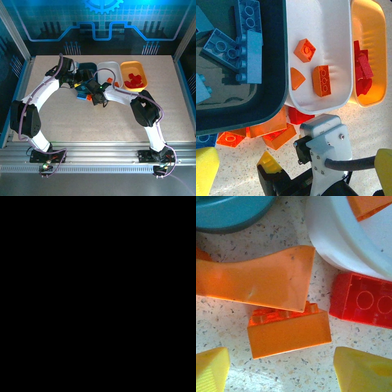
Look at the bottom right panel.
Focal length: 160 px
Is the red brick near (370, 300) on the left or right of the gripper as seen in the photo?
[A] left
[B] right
[B] right
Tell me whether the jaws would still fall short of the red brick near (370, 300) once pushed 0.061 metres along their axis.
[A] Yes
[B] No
[B] No
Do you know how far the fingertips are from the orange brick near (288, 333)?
1.4 centimetres
